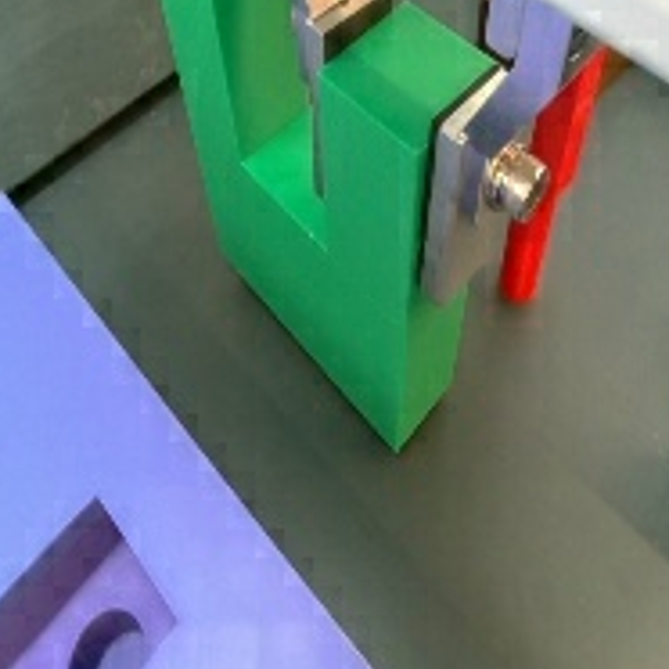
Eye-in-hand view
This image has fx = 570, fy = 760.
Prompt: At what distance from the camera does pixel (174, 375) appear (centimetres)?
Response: approximately 22.1 cm

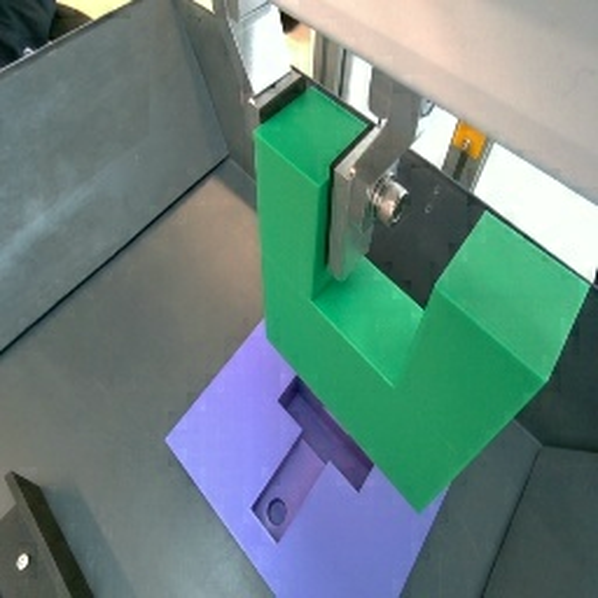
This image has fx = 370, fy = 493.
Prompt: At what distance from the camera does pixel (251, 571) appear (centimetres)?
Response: approximately 36.1 cm

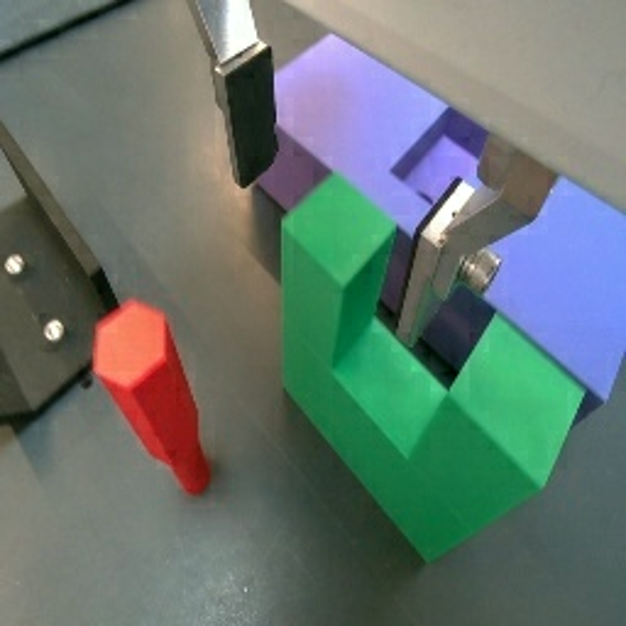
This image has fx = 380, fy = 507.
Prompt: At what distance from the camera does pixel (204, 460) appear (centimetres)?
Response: approximately 18.3 cm

